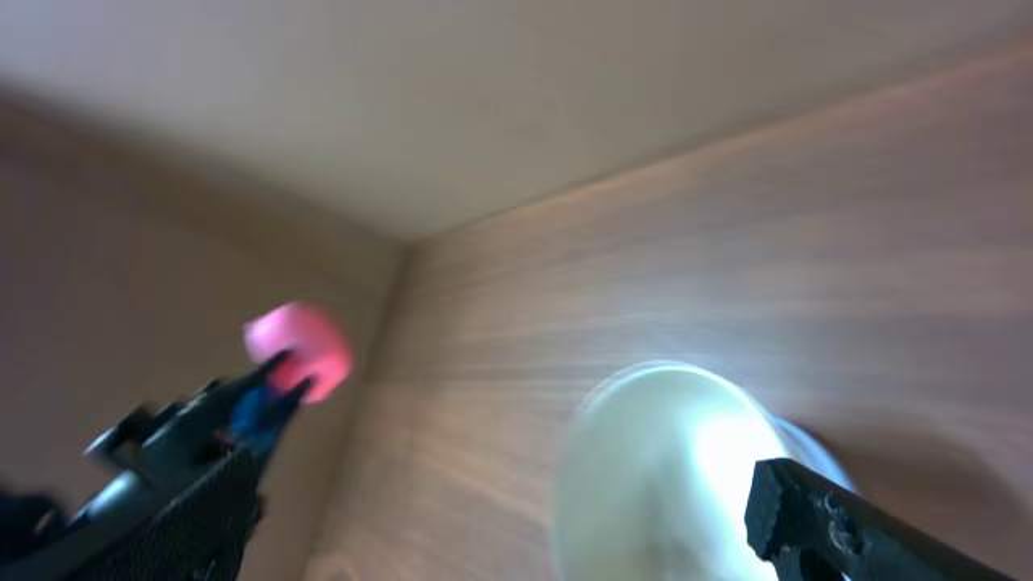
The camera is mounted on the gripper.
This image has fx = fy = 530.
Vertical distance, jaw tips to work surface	30.2 cm
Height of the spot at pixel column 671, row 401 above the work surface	7.5 cm
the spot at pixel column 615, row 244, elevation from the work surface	0.0 cm
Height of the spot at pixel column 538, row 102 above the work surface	13.0 cm
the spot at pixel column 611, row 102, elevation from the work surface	8.9 cm
